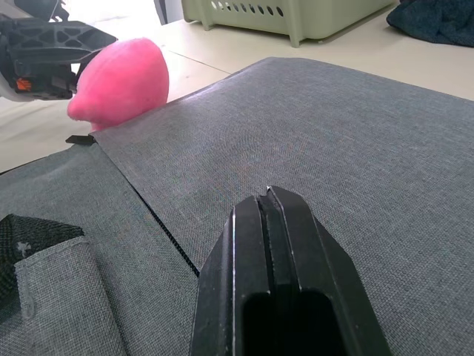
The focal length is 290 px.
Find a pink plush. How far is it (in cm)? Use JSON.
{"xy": [124, 83], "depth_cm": 21.3}
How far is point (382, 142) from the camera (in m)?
0.14
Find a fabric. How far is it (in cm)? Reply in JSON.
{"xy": [375, 150], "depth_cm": 13.3}
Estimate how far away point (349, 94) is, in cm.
18.4
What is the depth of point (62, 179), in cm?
16.3
